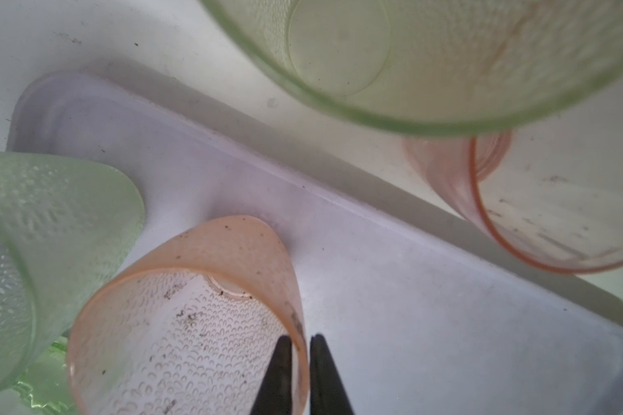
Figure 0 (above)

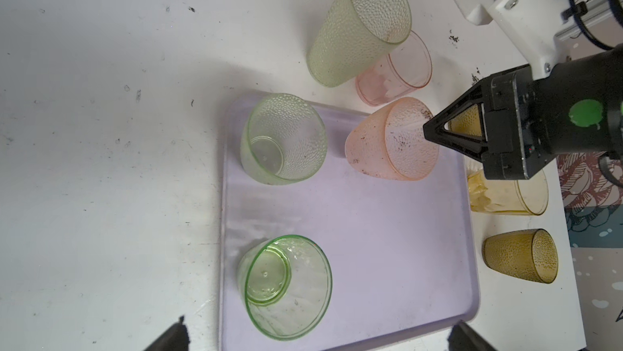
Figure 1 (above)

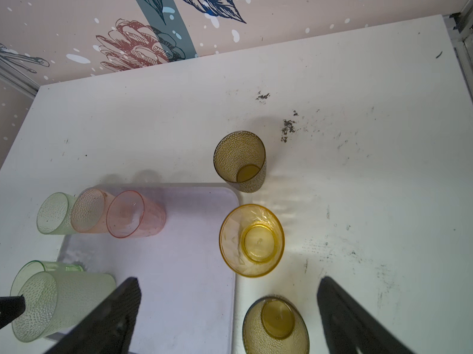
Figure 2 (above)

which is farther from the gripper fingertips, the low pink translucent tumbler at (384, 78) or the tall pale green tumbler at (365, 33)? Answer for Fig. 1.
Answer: The low pink translucent tumbler.
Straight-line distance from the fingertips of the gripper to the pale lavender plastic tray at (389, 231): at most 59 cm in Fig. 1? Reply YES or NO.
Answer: YES.
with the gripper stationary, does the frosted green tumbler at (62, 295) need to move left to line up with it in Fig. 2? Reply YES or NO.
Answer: NO.
